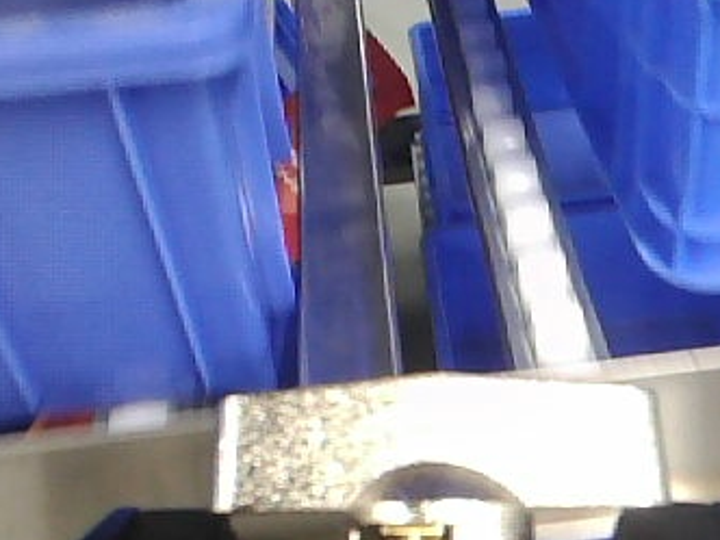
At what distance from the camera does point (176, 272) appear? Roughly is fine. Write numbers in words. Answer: thirty-eight centimetres
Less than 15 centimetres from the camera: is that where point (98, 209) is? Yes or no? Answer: no
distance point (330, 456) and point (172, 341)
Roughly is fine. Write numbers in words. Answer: twenty-nine centimetres
